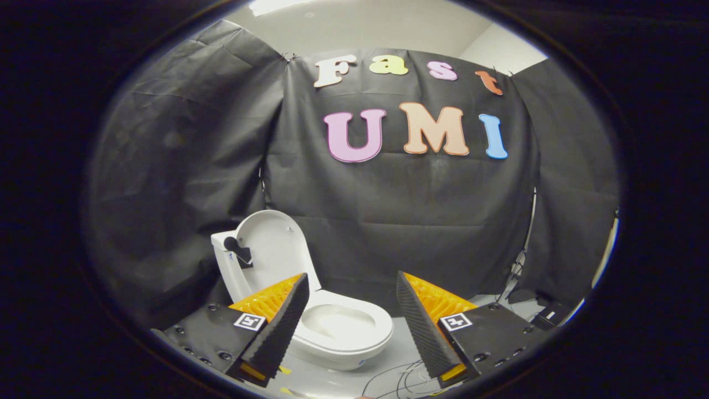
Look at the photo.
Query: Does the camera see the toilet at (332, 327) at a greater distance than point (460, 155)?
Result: No.
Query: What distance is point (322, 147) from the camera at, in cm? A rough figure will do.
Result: Around 85 cm.
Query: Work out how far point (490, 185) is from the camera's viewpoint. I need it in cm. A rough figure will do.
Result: Its depth is about 73 cm.
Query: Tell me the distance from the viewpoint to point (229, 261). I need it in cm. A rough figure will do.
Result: The depth is 43 cm.
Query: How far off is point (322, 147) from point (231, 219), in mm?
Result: About 590 mm, straight-line.
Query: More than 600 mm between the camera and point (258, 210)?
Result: Yes.
